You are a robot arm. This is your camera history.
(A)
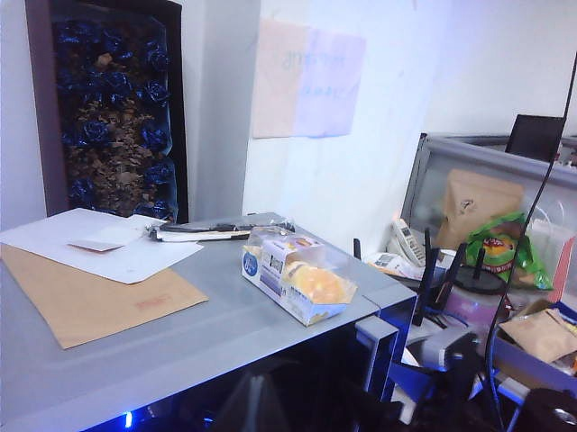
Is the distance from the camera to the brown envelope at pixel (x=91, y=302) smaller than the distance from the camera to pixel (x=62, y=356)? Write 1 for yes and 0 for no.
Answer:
0
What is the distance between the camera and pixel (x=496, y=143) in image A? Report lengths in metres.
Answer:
1.596
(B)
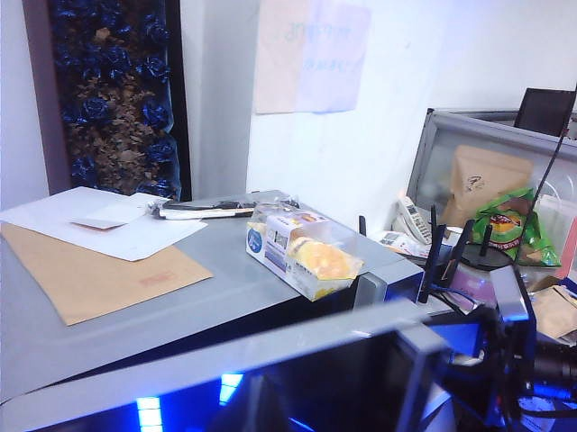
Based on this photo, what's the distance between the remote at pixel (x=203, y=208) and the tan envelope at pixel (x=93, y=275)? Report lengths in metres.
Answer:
0.200
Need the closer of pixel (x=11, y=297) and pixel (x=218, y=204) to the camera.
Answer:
pixel (x=11, y=297)
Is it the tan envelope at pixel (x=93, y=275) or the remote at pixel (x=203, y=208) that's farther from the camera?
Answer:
remote
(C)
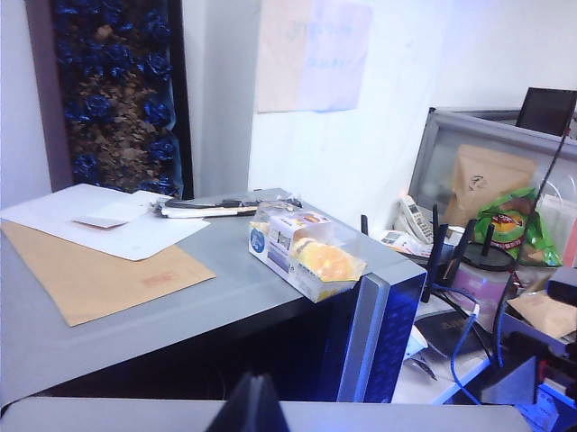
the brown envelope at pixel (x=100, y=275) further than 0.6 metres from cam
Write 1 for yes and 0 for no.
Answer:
0
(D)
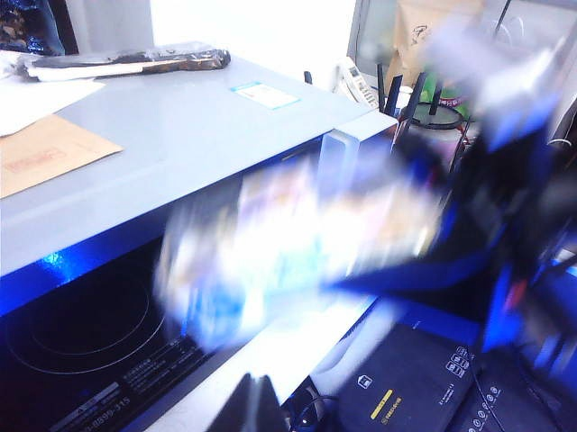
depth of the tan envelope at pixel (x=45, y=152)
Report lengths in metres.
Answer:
0.281
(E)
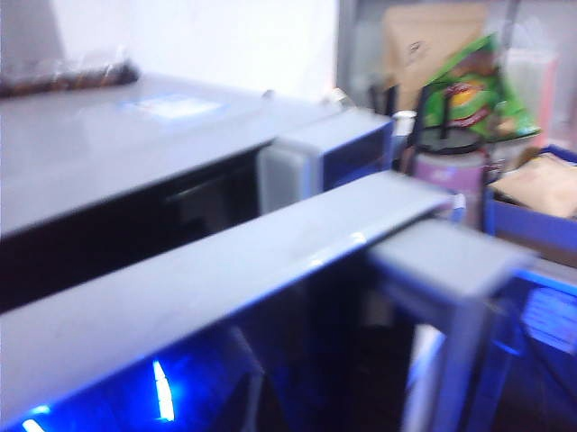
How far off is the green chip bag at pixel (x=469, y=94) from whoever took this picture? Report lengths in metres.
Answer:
0.773
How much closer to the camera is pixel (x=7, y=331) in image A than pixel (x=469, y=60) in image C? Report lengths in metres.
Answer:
1.041
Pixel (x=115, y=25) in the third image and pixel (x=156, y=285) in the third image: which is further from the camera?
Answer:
pixel (x=115, y=25) in the third image
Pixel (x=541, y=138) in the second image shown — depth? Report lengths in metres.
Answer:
1.088
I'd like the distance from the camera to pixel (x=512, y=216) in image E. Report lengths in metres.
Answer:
0.566
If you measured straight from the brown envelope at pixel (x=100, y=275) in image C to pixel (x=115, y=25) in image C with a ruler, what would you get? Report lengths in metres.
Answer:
0.466
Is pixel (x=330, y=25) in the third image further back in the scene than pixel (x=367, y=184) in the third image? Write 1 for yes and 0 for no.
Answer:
0
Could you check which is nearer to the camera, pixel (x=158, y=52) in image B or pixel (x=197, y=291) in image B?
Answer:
pixel (x=197, y=291) in image B
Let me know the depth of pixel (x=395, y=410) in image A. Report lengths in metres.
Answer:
0.377
